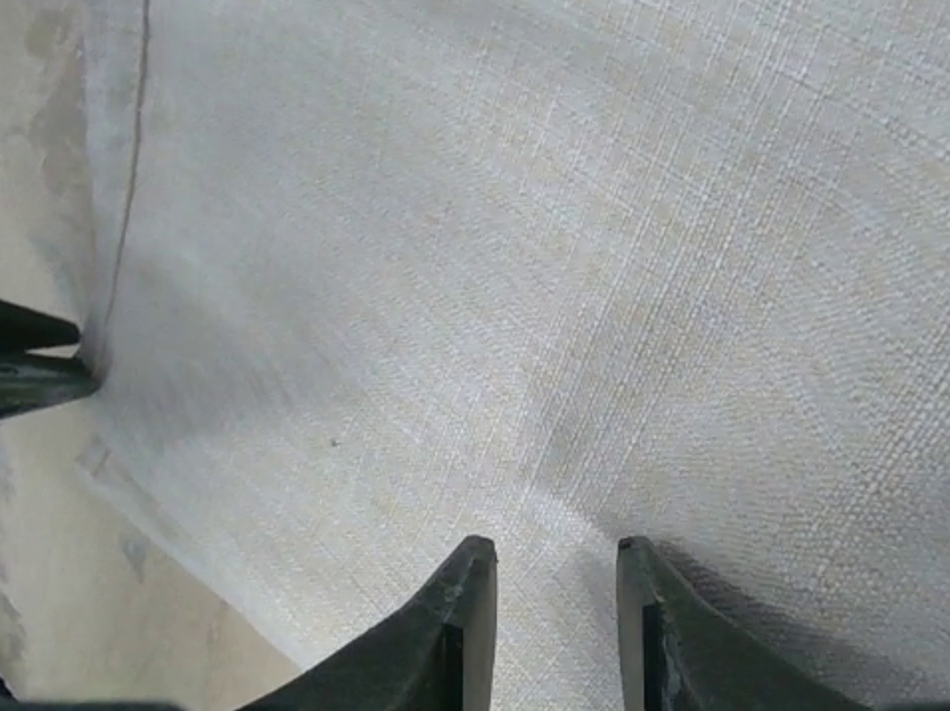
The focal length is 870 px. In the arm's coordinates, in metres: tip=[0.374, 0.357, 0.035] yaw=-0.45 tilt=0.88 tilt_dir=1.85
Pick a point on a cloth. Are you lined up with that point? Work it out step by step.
Cloth: at (774, 269)
Going straight down, the gripper lands at: (610, 525)
Gap right in the image ≈ 0.029 m
Gap up in the image ≈ 0.047 m
Image right, in the arm's axes = (cos(yaw), sin(yaw)) = (cos(-0.45), sin(-0.45)) = (0.900, -0.435)
Image up, in the arm's axes = (-sin(yaw), cos(yaw)) = (0.435, 0.900)
Move = gap right · image right + gap up · image up = 0.029 · (0.900, -0.435) + 0.047 · (0.435, 0.900) = (0.047, 0.030) m
New position = tip + move = (0.374, 0.357) + (0.047, 0.030) = (0.421, 0.387) m
Distance to move = √(0.047² + 0.030²) = 0.056 m
Lined up (within 0.02 m)? 0.056 ≥ 0.02, so no
